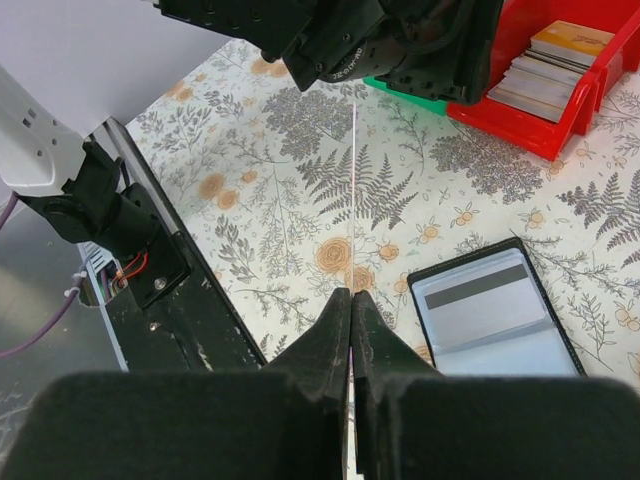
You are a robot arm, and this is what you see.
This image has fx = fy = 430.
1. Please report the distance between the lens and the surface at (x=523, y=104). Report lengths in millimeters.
It's 405 mm away.
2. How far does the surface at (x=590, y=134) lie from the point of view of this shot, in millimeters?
About 387 mm from the camera.
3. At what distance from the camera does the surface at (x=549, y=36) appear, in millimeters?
Roughly 427 mm.
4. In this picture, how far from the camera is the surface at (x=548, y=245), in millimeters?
About 355 mm from the camera.
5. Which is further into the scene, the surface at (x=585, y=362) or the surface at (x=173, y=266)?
The surface at (x=173, y=266) is the more distant one.
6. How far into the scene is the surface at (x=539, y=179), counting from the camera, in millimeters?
Depth: 387 mm.
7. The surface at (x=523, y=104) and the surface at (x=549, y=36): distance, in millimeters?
My estimate is 90 mm.
